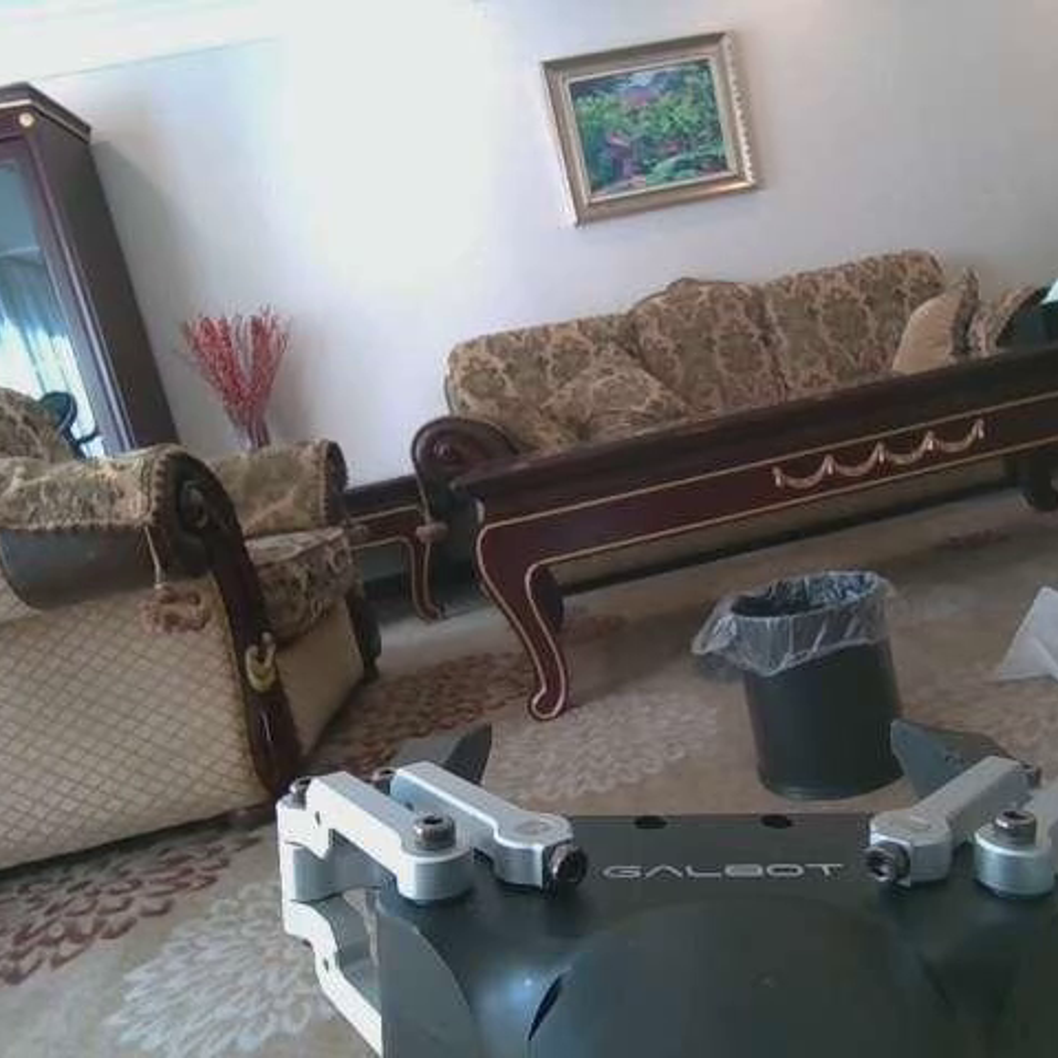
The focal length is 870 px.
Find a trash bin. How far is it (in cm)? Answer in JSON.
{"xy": [805, 638], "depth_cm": 113.9}
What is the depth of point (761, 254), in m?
3.764
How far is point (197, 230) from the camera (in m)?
3.460
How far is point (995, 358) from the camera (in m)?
1.703
